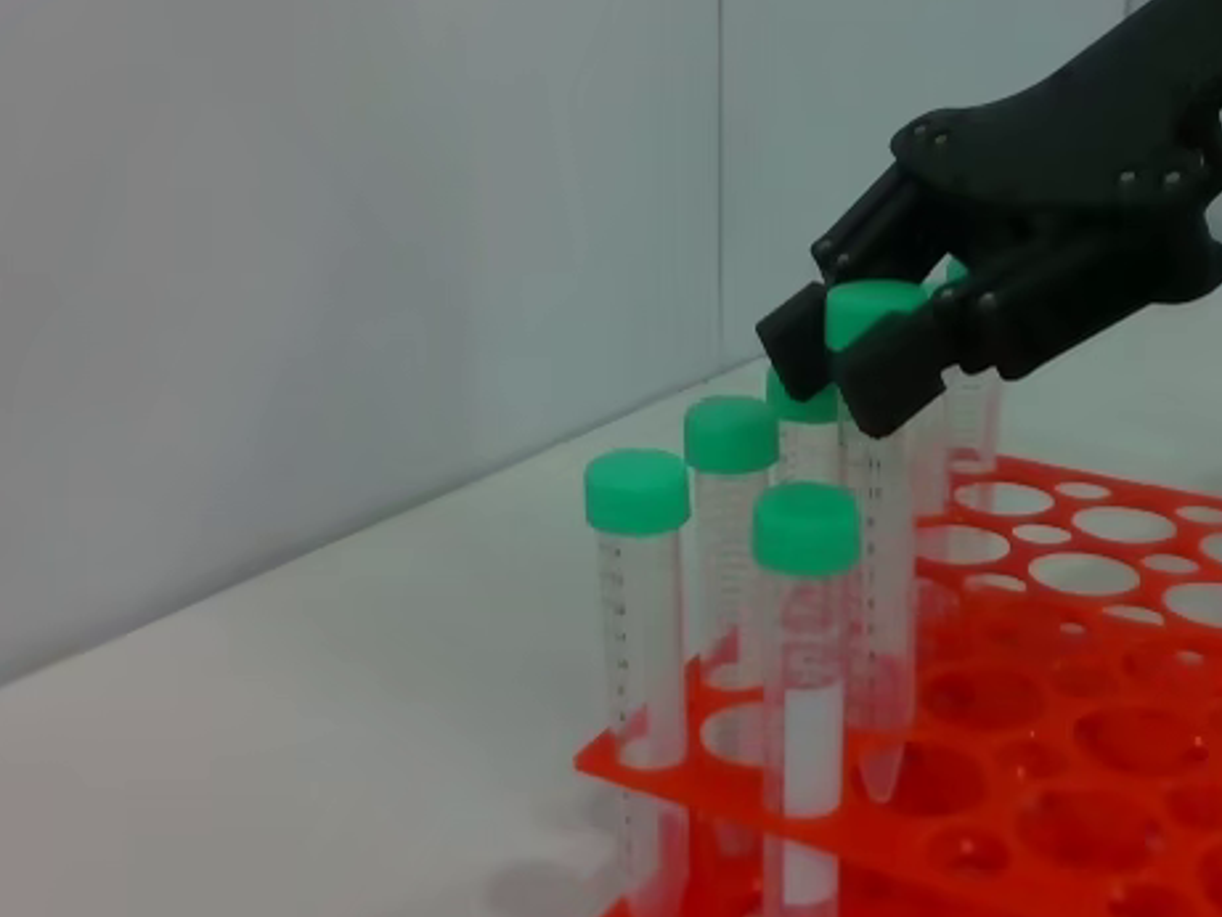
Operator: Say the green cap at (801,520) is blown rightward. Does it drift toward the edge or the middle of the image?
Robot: the edge
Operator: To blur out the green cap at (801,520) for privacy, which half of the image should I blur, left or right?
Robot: right
